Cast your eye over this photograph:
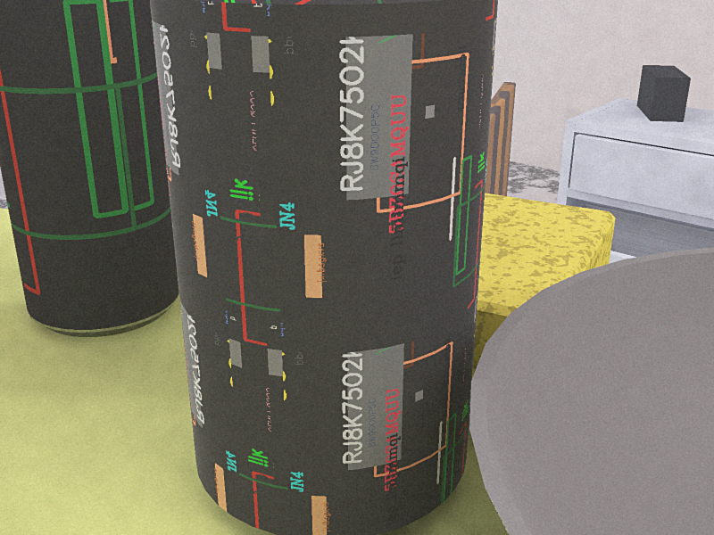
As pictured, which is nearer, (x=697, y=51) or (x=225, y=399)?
(x=225, y=399)

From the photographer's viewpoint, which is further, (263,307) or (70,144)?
(70,144)

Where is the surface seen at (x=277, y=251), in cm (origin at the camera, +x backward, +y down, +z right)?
(-14.7, -0.3, -1.5)

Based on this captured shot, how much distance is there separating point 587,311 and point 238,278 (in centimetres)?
8.9

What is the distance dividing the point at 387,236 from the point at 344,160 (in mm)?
17

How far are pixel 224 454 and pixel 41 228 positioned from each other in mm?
117

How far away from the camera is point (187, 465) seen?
8.12 inches

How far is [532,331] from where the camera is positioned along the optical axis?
17.7 centimetres

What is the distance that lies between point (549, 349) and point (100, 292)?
0.15 m

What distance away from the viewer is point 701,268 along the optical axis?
0.684ft

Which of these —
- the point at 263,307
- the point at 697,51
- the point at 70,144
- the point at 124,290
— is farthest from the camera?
the point at 697,51

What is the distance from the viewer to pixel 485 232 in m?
0.26

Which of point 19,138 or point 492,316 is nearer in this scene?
point 492,316

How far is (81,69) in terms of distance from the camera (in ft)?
0.76

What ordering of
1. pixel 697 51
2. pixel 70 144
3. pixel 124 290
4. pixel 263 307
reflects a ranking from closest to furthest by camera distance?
pixel 263 307
pixel 70 144
pixel 124 290
pixel 697 51

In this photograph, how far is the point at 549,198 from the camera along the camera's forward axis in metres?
2.69

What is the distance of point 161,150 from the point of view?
264 millimetres

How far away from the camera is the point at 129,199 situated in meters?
0.25

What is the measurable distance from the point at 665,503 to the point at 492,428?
6.7 cm

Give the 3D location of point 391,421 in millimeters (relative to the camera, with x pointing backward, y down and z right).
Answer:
(-164, 32, 7)

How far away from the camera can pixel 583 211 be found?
27.5 centimetres

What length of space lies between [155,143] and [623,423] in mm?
166

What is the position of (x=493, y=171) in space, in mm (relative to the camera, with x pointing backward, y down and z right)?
(-2233, -270, 385)
